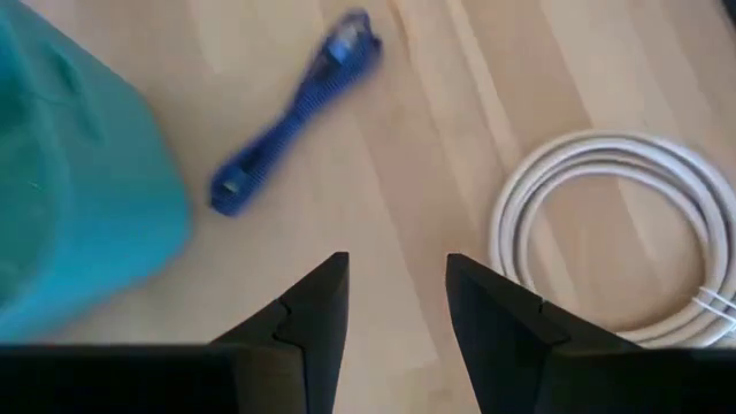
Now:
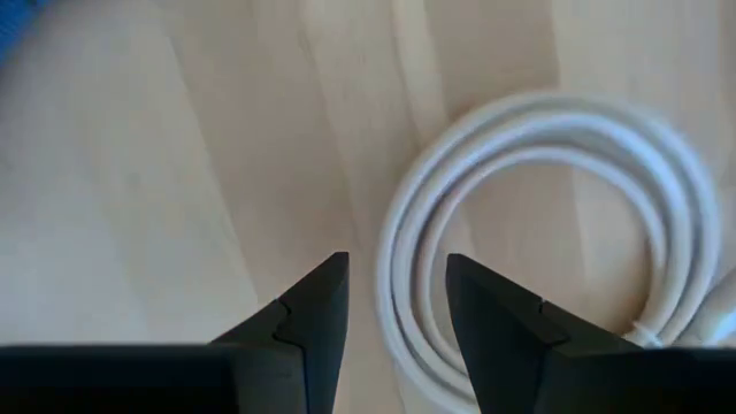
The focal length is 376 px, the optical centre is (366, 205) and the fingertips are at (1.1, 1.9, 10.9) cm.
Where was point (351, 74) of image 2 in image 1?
[460, 139]
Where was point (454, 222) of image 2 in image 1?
[538, 220]
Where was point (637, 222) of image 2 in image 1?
[676, 211]
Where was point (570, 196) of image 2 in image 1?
[619, 196]
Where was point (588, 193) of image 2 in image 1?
[632, 193]
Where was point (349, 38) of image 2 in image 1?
[457, 120]
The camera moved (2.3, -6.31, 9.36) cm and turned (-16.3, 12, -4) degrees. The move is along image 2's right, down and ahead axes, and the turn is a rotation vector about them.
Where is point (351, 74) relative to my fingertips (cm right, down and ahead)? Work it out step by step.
Same point in image 1: (460, 139)
Lens distortion: small
With the camera's turn undone = (460, 139) rotated by (16.3, -12, 4) degrees = (392, 28)
Disparity in y = 28 - 74 = -46 px
Pixels from centre = 28 - 205 = -177 px
Depth = (focal length × move down - pixels from centre × move ahead) / disparity = (376 × (-6.31) - (-177) × 9.36) / (-46) = (-2372.56 - (-1656.72)) / (-46) = -715.84 / (-46) = 15.6 cm
Right of the camera = (x - centre x) × depth / focal length = (351 - 366) × 15.6 / 376 = -0.6 cm
Down from the camera = (y - centre y) × depth / focal length = (74 - 205) × 15.6 / 376 = -5.4 cm
From the fingertips = (right, down, depth) - fingertips = (-0.6, -5.4, 15.6) - (1.1, 1.9, 10.9) = (-1.7, -7.3, 4.7) cm
If I closed now, would that point be between the fingertips? no
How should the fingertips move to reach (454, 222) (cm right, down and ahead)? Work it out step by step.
Same point in image 1: (538, 220)
Lens distortion: small
With the camera's turn undone = (538, 220) rotated by (16.3, -12, 4) degrees = (455, 123)
Disparity in y = 123 - 222 = -99 px
Pixels from centre = 123 - 205 = -82 px
Depth = (focal length × move down - pixels from centre × move ahead) / disparity = (376 × (-6.31) - (-82) × 9.36) / (-99) = (-2372.56 - (-767.52)) / (-99) = -1605.04 / (-99) = 16.2 cm
Right of the camera = (x - centre x) × depth / focal length = (454 - 366) × 16.2 / 376 = 3.8 cm
Down from the camera = (y - centre y) × depth / focal length = (222 - 205) × 16.2 / 376 = 0.7 cm
From the fingertips = (right, down, depth) - fingertips = (3.8, 0.7, 16.2) - (1.1, 1.9, 10.9) = (2.7, -1.2, 5.3) cm
If I closed now, would that point be between the fingertips? no
